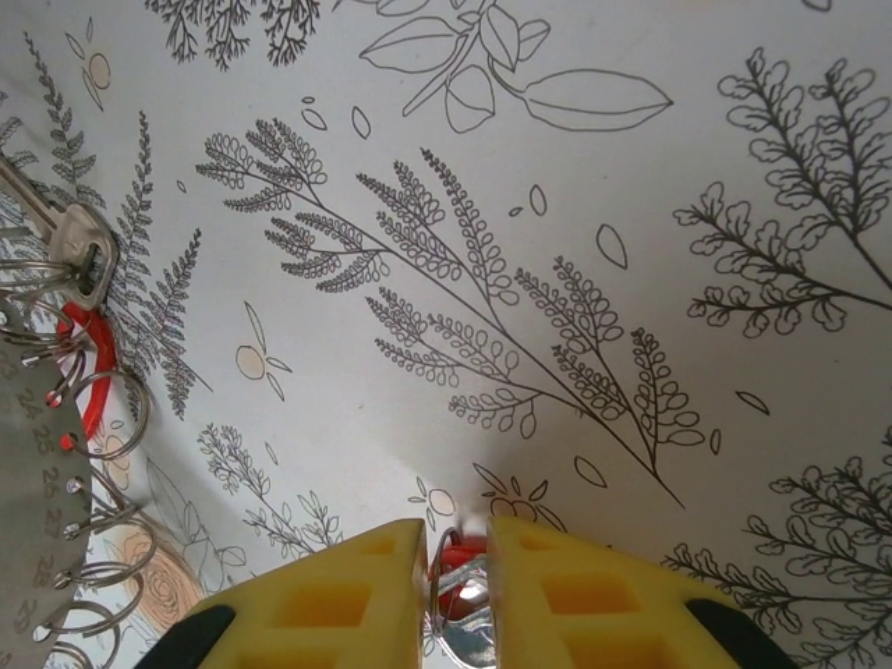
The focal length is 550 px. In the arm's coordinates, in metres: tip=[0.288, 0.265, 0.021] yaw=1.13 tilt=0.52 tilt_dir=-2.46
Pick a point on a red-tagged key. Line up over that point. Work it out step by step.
Red-tagged key: at (460, 586)
Going straight down, the gripper lands at: (479, 514)
Offset right in the image ≈ -0.004 m
Offset up in the image ≈ -0.016 m
Image right, in the arm's axes = (cos(yaw), sin(yaw)) = (cos(1.13), sin(1.13)) = (0.427, 0.904)
Image up, in the arm's axes = (-sin(yaw), cos(yaw)) = (-0.904, 0.427)
Move = offset right × image right + offset up × image up = -0.004 × (0.427, 0.904) + (-0.016) × (-0.904, 0.427) = (0.013, -0.010) m
Goal = tip + move = (0.288, 0.265) + (0.013, -0.010) = (0.301, 0.255) m
Length of the move = √(0.013² + (-0.010)²) = 0.016 m
Lined up before the move (within 0.02 m)? 0.016 < 0.02, so yes
